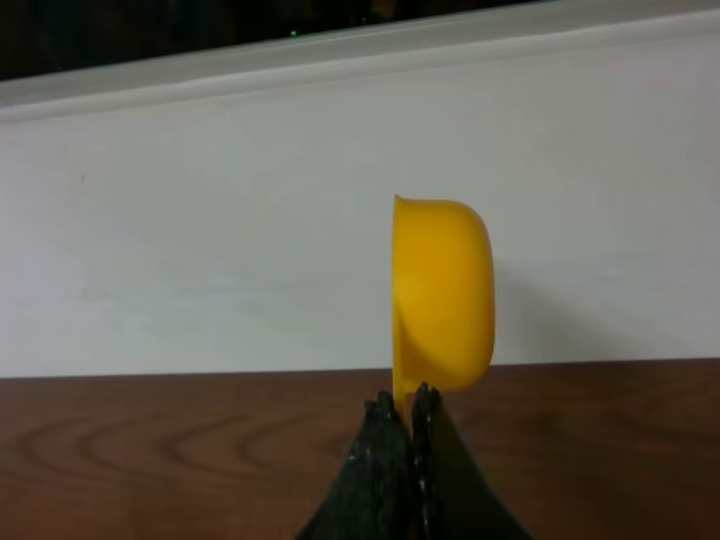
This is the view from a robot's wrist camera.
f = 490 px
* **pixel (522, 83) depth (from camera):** 373 millimeters.
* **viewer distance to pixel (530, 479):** 462 millimeters.
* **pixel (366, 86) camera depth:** 394 millimeters.
